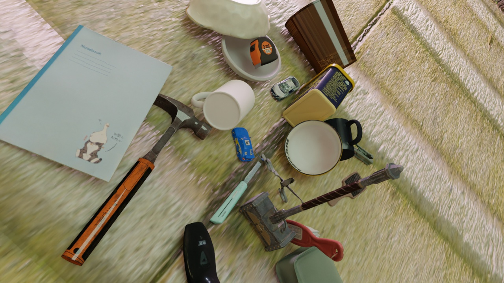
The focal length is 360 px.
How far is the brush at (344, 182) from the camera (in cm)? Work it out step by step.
Edges: (327, 203), (361, 178)
Physical span across the line of sight ≈ 9.5 cm
Span in pixels = √((361 - 327)² + (203 - 178)²) = 42 px
Depth = focal length × physical span / span in pixels = 360 × 9.5 / 42 = 81.4 cm
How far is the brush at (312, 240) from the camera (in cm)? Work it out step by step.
Edges: (288, 225), (343, 249)
Physical span across the line of sight ≈ 10.4 cm
Span in pixels = √((343 - 288)² + (249 - 225)²) = 60 px
Depth = focal length × physical span / span in pixels = 360 × 10.4 / 60 = 62.4 cm
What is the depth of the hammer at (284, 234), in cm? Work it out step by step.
Edges: (265, 249), (403, 166)
Physical span across the line of sight ≈ 24.5 cm
Span in pixels = √((403 - 265)² + (249 - 166)²) = 161 px
Depth = focal length × physical span / span in pixels = 360 × 24.5 / 161 = 54.8 cm
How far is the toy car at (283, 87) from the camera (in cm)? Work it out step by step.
Edges: (272, 96), (297, 80)
Physical span across the line of sight ≈ 7.1 cm
Span in pixels = √((297 - 272)² + (96 - 80)²) = 30 px
Depth = focal length × physical span / span in pixels = 360 × 7.1 / 30 = 85.2 cm
